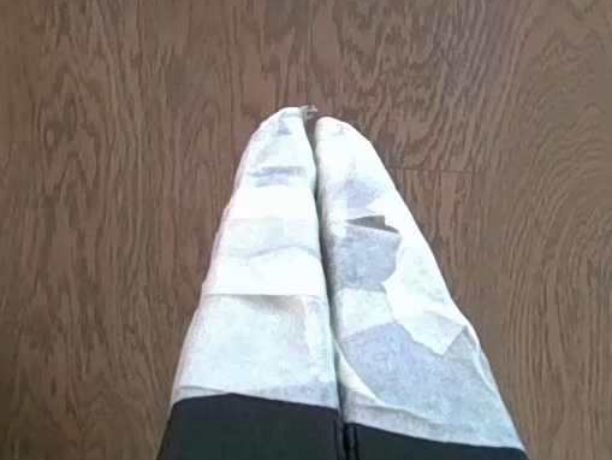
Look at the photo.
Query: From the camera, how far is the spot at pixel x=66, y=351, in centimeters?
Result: 64.6
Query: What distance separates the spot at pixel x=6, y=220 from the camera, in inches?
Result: 25.4
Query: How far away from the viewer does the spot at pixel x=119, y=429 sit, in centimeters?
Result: 64.9
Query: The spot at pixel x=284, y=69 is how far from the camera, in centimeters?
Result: 68.3
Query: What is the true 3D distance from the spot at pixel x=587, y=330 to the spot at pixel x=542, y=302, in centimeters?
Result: 4.6
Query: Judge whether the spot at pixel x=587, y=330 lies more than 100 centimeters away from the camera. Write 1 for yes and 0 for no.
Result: 0
